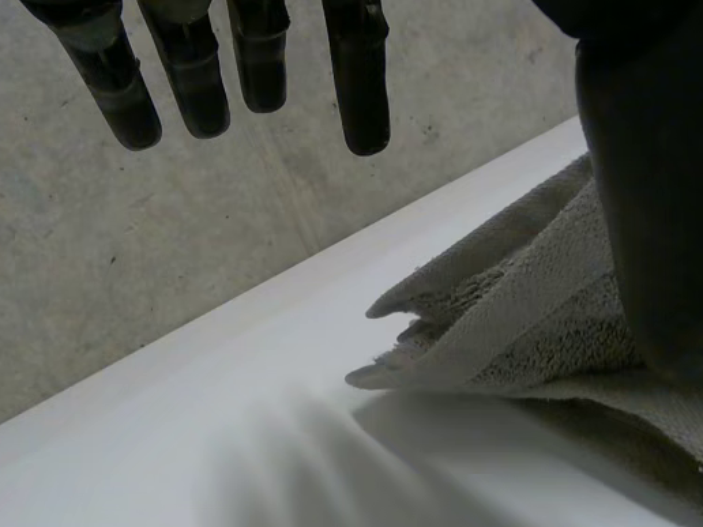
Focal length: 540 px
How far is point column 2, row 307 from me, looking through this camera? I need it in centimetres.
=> 54.2
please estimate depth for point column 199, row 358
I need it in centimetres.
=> 49.8
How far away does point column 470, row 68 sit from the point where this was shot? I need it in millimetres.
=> 729
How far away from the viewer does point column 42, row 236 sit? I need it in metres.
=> 0.551
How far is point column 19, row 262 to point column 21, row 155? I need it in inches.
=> 4.2
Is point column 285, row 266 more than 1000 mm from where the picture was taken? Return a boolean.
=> false
